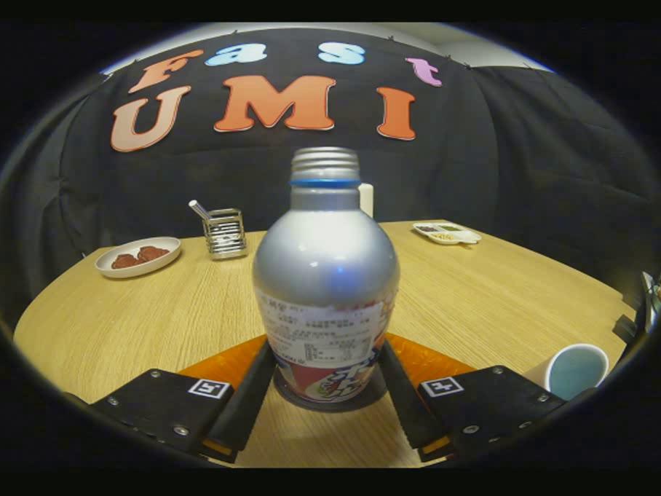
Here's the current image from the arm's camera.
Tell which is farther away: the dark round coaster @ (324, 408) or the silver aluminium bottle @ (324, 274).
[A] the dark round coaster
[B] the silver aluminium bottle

[A]

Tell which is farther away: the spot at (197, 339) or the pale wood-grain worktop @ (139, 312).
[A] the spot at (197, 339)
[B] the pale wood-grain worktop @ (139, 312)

[B]

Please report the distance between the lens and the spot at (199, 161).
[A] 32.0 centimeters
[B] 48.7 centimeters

[B]

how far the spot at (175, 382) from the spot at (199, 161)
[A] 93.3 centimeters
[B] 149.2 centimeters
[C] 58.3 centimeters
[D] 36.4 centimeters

[C]

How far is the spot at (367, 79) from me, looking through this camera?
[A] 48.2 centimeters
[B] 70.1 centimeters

[A]

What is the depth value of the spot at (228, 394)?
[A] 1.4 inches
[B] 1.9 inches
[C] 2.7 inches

[C]

